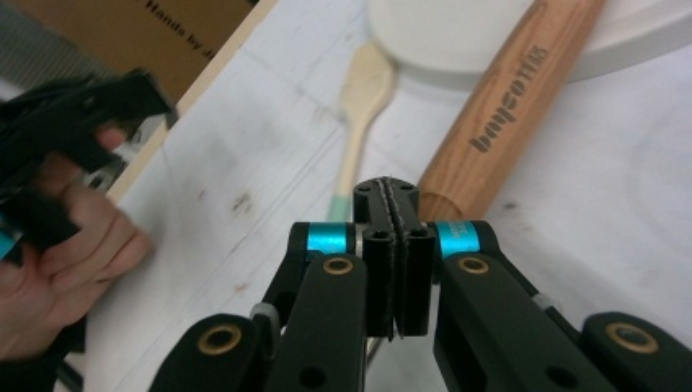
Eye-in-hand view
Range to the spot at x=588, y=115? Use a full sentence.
From the lens, the spot at x=588, y=115 is about 12.1 centimetres away.
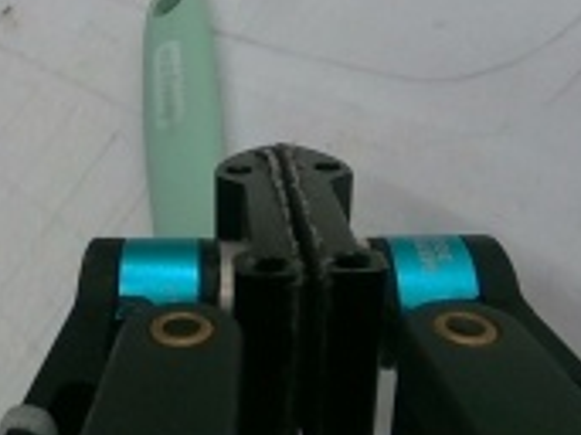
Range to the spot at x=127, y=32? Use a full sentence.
From the lens, the spot at x=127, y=32 is about 18.3 centimetres away.
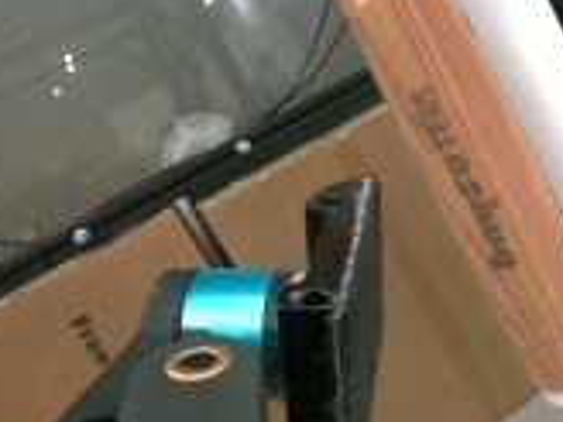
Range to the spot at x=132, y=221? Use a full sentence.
From the lens, the spot at x=132, y=221 is about 109.2 centimetres away.
